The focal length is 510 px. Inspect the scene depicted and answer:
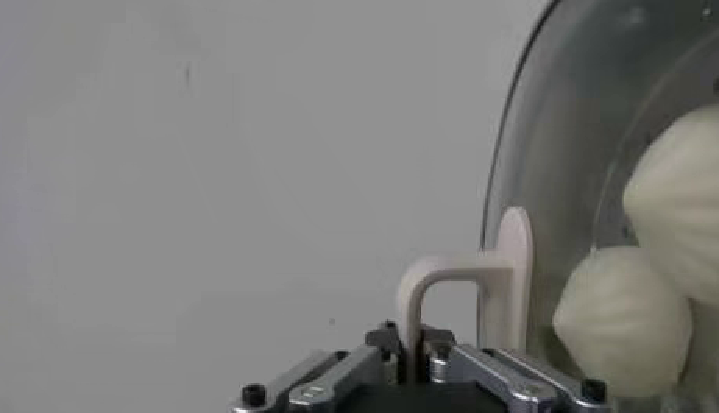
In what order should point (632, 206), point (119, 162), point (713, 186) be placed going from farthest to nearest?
point (119, 162), point (632, 206), point (713, 186)

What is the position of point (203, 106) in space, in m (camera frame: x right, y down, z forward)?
(-0.140, -0.089, 0.467)

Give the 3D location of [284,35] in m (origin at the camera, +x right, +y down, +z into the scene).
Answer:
(-0.067, -0.153, 0.464)

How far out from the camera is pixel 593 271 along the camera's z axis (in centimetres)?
25.6

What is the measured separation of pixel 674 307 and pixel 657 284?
0.040ft

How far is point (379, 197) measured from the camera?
482 millimetres

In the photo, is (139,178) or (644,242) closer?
(644,242)

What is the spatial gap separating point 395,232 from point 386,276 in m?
0.043

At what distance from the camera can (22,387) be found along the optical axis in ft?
1.582

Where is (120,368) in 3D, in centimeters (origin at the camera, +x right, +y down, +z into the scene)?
(-22.4, 15.2, 48.6)

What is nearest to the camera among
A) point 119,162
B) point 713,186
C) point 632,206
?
point 713,186

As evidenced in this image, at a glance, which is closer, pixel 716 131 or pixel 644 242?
pixel 716 131

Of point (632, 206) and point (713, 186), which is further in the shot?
point (632, 206)

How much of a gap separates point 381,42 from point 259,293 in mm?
258

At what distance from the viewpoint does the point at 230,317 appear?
48.6cm

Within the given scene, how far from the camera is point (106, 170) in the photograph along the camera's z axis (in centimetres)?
46.8

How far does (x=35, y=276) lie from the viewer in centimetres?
47.3

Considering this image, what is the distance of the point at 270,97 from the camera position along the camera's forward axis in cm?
46.9

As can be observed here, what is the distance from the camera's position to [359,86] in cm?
47.1

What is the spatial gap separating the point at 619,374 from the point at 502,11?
1.141 feet

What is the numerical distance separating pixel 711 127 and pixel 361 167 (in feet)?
1.078

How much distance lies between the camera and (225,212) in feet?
1.564

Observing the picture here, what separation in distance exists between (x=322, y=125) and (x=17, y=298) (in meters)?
0.319
